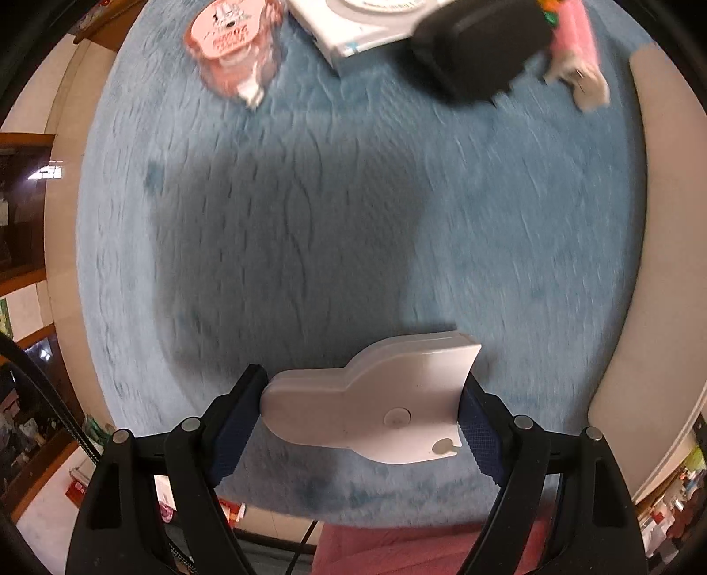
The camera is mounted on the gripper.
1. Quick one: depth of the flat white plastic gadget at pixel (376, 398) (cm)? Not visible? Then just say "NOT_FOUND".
8.4
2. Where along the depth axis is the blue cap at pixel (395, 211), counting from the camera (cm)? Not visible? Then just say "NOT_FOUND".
NOT_FOUND
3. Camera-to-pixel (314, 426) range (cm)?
9.1
